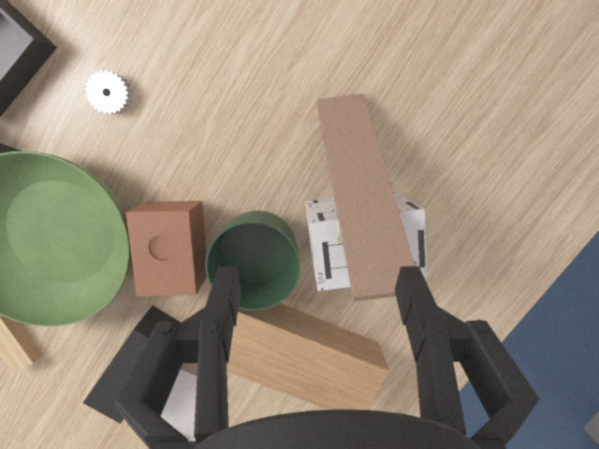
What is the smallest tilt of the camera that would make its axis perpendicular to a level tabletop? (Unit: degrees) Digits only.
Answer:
14
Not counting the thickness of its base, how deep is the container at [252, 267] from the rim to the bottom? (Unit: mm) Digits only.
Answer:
59
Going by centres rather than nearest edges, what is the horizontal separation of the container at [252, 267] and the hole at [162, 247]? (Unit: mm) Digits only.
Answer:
88
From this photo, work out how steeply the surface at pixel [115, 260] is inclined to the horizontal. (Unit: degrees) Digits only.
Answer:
33
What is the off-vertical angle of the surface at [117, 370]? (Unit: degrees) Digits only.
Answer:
90
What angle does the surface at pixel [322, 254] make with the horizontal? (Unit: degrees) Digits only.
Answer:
0
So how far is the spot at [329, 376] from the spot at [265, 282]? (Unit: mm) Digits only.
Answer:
119
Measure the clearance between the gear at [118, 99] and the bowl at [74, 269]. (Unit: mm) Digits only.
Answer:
55
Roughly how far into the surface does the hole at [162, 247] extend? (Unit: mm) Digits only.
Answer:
3
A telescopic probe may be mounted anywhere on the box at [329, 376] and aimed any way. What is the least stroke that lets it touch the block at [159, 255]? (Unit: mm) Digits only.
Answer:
36
